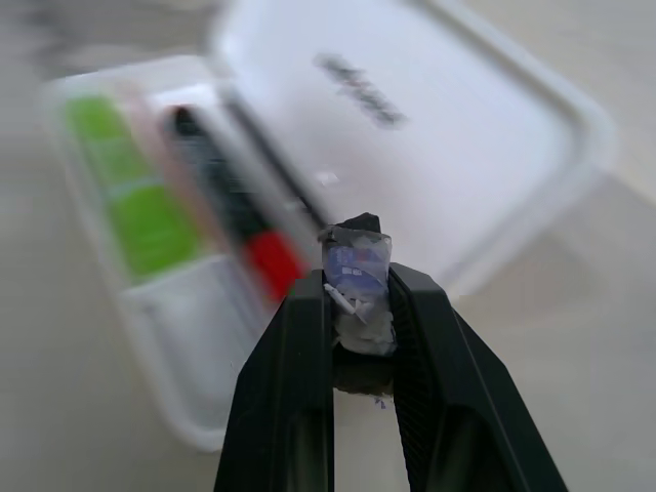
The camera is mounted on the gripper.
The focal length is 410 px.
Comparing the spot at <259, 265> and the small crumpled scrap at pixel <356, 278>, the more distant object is the spot at <259, 265>.
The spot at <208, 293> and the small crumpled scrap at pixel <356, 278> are 10.4 cm apart.
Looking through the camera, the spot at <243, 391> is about 6.4 cm away.
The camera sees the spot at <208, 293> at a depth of 17.4 cm.
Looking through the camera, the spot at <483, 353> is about 6.6 cm away.
